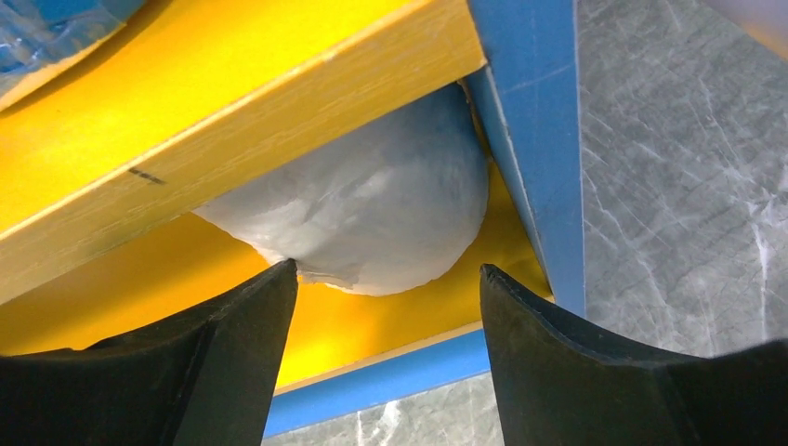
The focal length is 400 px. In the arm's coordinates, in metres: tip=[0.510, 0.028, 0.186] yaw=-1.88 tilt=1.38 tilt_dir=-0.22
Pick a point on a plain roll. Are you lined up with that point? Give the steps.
Plain roll: pixel (372, 214)
Spot straight below the gripper: (385, 271)
Gap right in the picture ~ 0.014 m, ignoring height (the point only appears left of the landing spot because of the viewpoint)
Gap up in the picture ~ 0.002 m
Picture right, in the arm's axes = (cos(yaw), sin(yaw)) = (cos(-1.88), sin(-1.88)) = (-0.304, -0.953)
Picture up, in the arm's axes = (-sin(yaw), cos(yaw)) = (0.953, -0.304)
Move = gap right * picture right + gap up * picture up = 0.014 * (-0.304, -0.953) + 0.002 * (0.953, -0.304) = (-0.002, -0.014) m
New position = tip + move = (0.510, 0.028) + (-0.002, -0.014) = (0.508, 0.014) m
Distance to move = sqrt((-0.002)**2 + (-0.014)**2) = 0.014 m
Lined up (within 0.02 m)? 0.014 < 0.02, so yes
